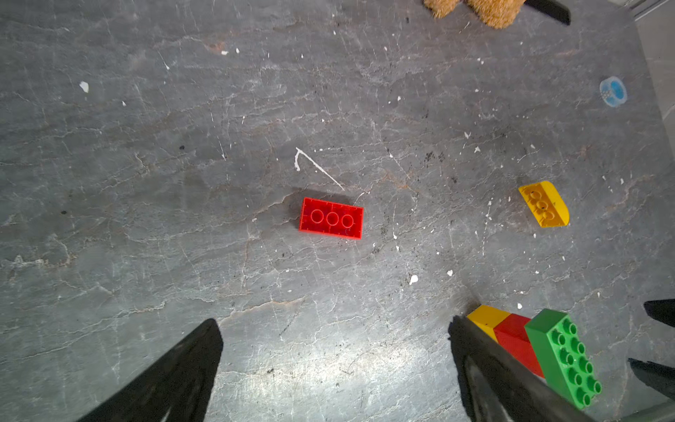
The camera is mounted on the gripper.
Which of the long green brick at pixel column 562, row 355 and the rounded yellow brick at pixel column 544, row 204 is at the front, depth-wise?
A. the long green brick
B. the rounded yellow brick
A
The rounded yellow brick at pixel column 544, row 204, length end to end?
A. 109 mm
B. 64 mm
B
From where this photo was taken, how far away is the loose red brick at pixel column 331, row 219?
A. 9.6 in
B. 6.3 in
A
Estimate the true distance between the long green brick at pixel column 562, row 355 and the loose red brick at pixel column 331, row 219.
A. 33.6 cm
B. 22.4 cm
B
